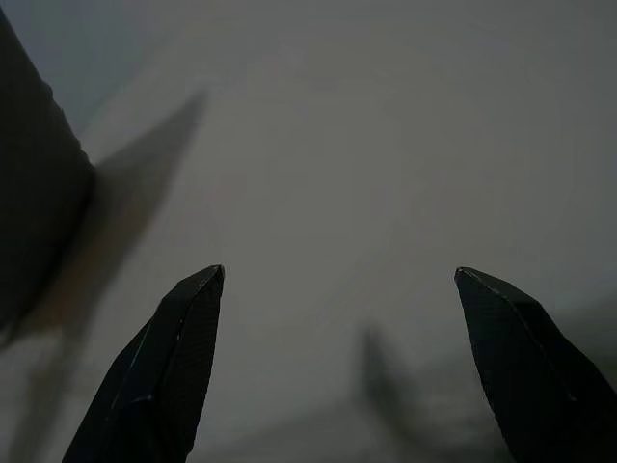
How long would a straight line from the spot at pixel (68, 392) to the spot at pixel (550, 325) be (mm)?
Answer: 315 mm
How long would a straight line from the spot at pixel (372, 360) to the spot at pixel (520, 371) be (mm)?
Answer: 102 mm
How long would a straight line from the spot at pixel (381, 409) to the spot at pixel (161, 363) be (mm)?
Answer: 124 mm
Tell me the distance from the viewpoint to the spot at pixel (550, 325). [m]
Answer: 0.075 m
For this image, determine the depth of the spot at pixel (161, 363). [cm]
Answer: 6.7 cm
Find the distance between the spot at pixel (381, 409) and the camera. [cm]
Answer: 16.4 cm
